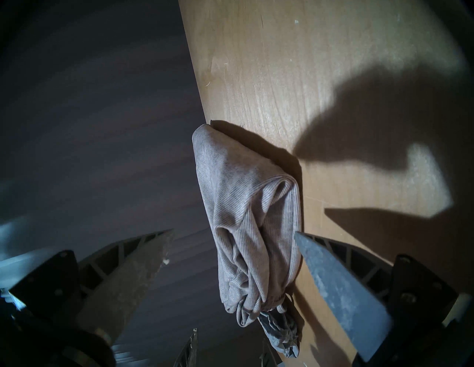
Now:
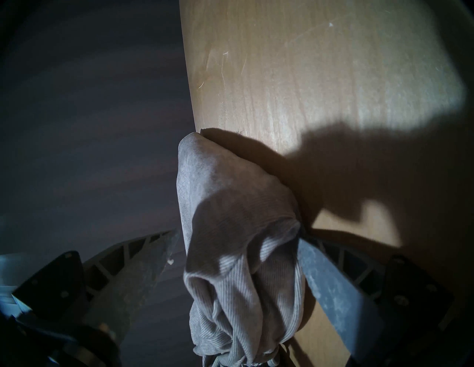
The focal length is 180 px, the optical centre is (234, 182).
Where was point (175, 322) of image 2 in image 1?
[199, 298]
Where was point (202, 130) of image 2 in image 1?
[212, 121]
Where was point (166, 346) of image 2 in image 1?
[191, 322]
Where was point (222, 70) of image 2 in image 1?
[224, 75]
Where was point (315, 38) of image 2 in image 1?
[283, 65]
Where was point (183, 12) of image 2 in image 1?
[185, 17]
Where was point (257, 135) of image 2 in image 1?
[254, 129]
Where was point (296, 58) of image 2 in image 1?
[273, 77]
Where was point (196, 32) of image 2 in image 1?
[199, 38]
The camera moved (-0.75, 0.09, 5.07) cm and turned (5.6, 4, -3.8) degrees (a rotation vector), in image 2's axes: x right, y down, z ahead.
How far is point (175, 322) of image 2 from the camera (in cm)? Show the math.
In image 1: (199, 298)
Lens distortion: too large to triangulate
Estimated depth ≈ 116.9 cm
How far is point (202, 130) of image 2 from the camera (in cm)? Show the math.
In image 1: (212, 121)
Lens distortion: small
With the camera's turn undone = (212, 121) rotated by (-5.6, -4, 3.8) degrees = (203, 138)
Shift in y = 138 − 130 = 8 px, too small to triangulate
Estimated depth ≈ 28.4 cm
